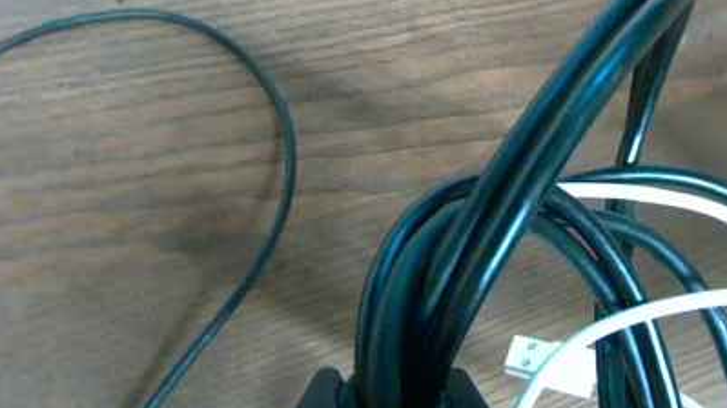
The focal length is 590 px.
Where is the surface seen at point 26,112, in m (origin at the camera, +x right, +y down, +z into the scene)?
(-0.146, -0.040, 0.264)

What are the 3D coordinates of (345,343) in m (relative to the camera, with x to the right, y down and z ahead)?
(-0.007, 0.059, 0.253)

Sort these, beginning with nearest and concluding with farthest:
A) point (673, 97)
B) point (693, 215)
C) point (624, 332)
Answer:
point (624, 332) < point (693, 215) < point (673, 97)

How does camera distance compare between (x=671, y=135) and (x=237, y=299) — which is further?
(x=671, y=135)

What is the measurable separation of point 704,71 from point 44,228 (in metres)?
0.358

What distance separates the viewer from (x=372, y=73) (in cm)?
30.0

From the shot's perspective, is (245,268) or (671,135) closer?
(245,268)

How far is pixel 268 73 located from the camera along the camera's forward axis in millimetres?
290

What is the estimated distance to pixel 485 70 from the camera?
0.313 m

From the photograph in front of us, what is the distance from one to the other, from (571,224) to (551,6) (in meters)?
0.260

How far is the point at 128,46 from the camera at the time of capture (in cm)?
28.3

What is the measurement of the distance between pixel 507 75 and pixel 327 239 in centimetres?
13.5

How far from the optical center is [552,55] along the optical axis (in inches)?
12.75

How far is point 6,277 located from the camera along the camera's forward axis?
0.787 feet

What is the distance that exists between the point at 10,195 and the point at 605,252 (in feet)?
0.776

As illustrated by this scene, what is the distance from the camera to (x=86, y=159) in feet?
0.857

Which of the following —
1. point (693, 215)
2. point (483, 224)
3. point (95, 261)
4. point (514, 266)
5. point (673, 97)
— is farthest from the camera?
point (673, 97)

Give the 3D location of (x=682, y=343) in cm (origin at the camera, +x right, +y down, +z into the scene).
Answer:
(15.5, 6.8, 27.8)

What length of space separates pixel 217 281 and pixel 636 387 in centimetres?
17.8

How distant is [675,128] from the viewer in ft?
1.057

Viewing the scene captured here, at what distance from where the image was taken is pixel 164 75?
28.1 centimetres

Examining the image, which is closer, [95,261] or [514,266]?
[95,261]

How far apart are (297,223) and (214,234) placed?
0.036 metres
